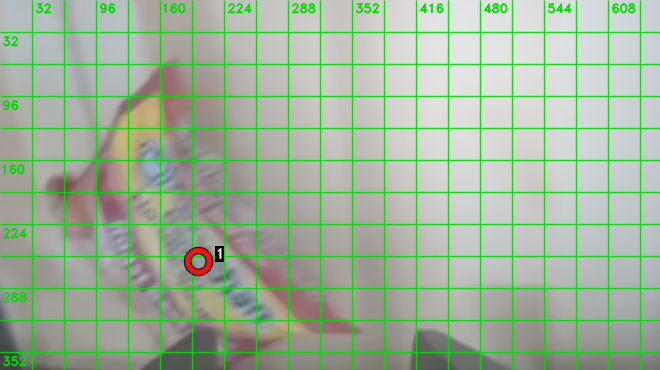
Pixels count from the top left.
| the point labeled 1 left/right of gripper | left |
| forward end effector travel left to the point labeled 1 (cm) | 14.3 |
